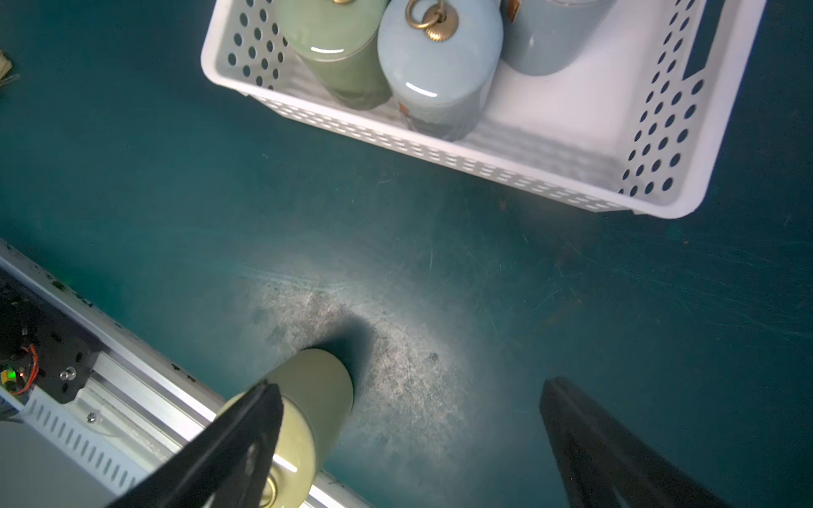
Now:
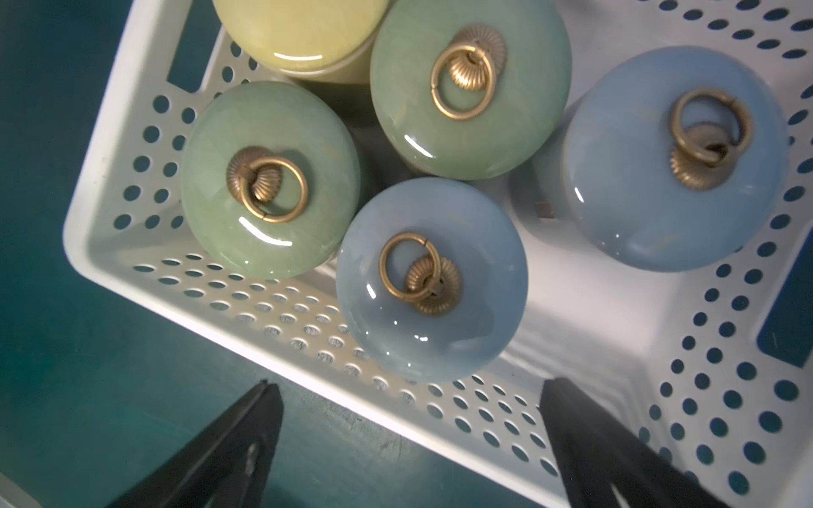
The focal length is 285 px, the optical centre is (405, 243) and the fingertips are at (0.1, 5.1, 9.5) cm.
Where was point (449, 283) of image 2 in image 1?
[450, 15]
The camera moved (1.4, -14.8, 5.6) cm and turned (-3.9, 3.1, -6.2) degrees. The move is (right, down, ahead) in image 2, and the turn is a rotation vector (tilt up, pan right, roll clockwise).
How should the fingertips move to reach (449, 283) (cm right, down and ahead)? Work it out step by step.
Same point in image 1: (450, 15)
Lens distortion: small, but non-square pixels can throw off triangulation
Depth by eye ≈ 10.7 cm
Right of the camera = (x - centre x) * depth / focal length = (449 - 405) * 10.7 / 285 = 1.7 cm
Down from the camera = (y - centre y) * depth / focal length = (283 - 243) * 10.7 / 285 = 1.5 cm
From the fingertips = (right, down, depth) - fingertips = (1.7, 1.5, 10.7) - (0.1, 5.1, 9.5) = (1.6, -3.6, 1.2) cm
Between the fingers? no
